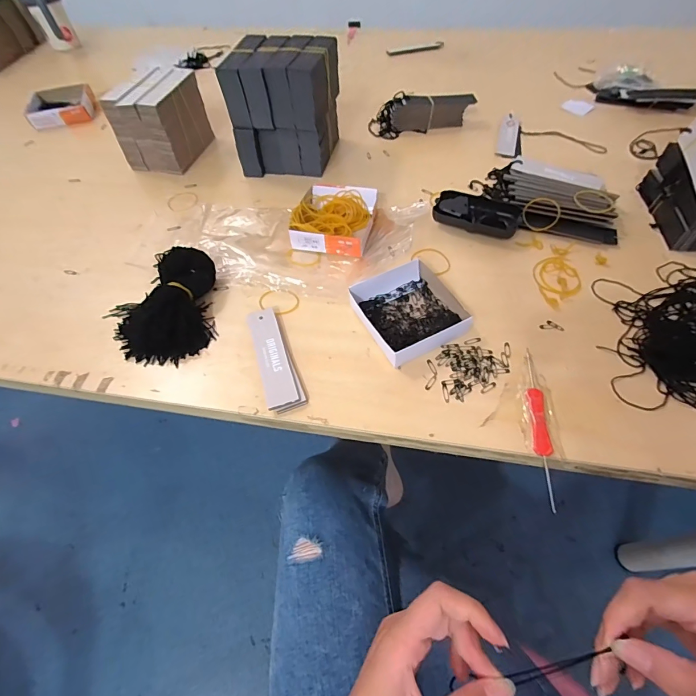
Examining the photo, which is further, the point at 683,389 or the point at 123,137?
the point at 123,137

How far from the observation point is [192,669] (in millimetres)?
839

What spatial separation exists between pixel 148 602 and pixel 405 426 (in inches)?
37.86

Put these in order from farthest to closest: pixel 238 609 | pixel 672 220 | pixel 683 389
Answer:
pixel 238 609 > pixel 672 220 > pixel 683 389

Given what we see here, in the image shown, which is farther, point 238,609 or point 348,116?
point 238,609

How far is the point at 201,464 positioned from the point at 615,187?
1113mm

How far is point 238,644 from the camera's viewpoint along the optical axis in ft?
2.827

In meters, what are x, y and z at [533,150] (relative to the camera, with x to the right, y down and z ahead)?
(0.307, -0.328, 0.616)

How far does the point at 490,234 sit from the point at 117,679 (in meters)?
1.198

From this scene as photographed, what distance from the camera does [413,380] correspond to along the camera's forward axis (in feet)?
1.257

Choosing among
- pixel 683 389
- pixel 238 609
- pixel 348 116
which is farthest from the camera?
pixel 238 609

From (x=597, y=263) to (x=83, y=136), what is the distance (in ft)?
2.936

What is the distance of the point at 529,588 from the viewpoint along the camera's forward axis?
2.908 feet

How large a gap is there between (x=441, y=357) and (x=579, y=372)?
137 mm

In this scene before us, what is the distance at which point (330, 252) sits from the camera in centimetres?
48.8

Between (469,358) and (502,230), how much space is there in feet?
0.650

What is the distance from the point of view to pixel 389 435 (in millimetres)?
354

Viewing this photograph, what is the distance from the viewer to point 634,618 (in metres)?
0.218

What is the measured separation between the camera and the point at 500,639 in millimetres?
216

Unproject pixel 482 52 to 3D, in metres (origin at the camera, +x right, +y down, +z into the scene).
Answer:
(0.302, -0.665, 0.837)

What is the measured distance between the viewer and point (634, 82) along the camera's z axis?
703mm

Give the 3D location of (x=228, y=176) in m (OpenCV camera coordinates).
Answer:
(-0.198, -0.285, 0.617)

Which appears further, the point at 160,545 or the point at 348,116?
the point at 160,545
